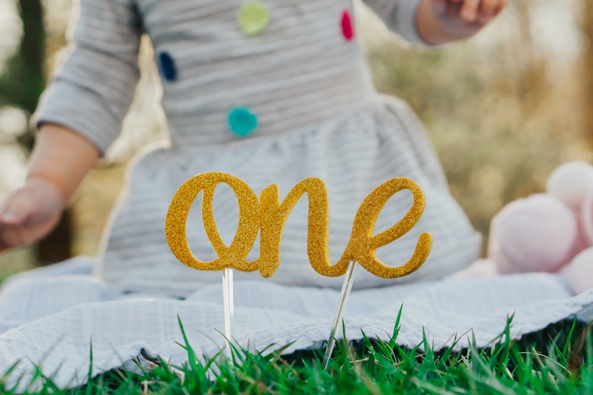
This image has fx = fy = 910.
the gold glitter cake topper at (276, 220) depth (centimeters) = 46.9
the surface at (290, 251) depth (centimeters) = 60.2
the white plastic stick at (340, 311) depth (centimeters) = 45.5
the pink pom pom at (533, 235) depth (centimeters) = 63.8
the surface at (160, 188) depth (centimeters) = 66.6
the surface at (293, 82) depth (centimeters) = 67.2
